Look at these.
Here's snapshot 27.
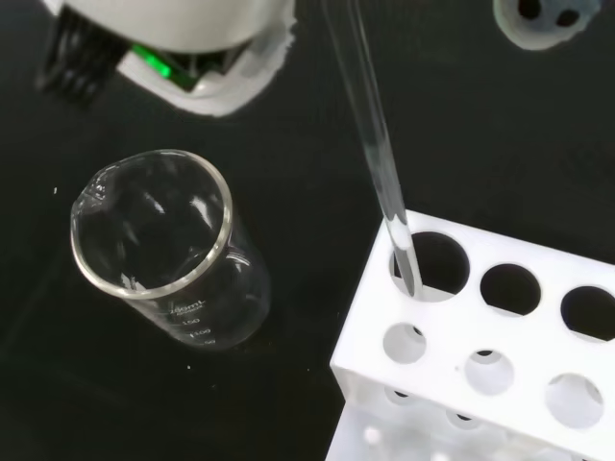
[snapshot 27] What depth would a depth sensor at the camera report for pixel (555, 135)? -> about 13.3 in
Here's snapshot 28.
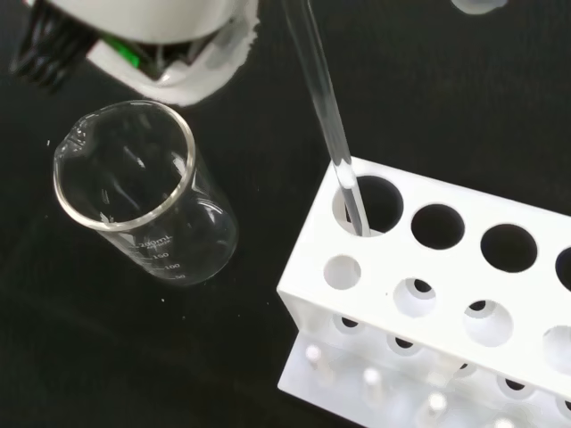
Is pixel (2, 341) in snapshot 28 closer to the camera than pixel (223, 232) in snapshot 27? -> no
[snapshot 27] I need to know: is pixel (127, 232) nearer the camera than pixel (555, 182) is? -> yes
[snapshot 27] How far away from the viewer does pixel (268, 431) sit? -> about 11.5 in
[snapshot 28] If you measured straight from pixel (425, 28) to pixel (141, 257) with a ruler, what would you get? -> about 9.6 in
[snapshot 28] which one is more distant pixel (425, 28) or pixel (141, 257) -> pixel (425, 28)
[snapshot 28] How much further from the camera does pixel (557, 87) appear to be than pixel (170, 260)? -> about 2.1 in
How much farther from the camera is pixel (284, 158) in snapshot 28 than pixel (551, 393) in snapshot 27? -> 3.1 in
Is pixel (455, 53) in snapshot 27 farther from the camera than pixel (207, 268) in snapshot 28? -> yes
